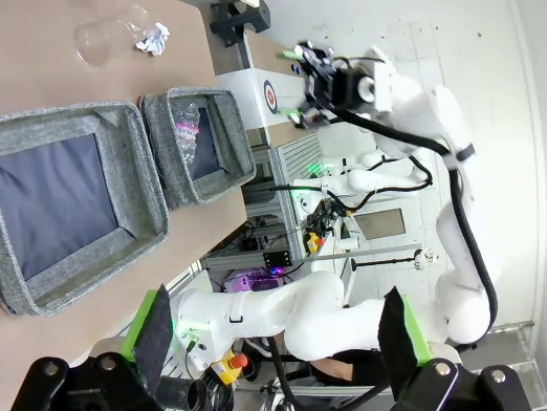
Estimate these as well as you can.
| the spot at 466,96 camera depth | 237 cm |
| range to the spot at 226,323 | 86 cm |
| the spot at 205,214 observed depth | 84 cm |
